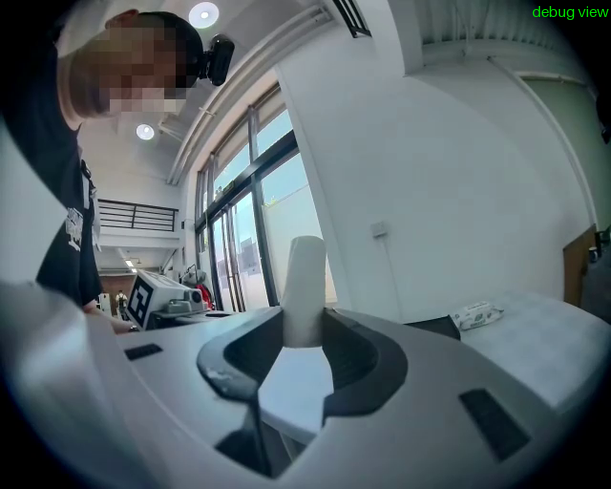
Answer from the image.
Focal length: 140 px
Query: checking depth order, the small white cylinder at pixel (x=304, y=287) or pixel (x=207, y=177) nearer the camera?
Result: the small white cylinder at pixel (x=304, y=287)
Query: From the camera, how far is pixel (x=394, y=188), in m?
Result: 0.77 m
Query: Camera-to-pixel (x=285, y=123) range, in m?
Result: 1.78 m
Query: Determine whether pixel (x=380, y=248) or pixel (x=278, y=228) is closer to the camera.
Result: pixel (x=380, y=248)
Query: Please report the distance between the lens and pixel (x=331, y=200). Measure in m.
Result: 1.00 m
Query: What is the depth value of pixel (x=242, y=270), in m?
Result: 2.07 m
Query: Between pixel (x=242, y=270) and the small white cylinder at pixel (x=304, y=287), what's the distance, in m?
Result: 2.23 m
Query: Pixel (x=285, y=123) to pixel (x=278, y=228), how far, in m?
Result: 1.59 m
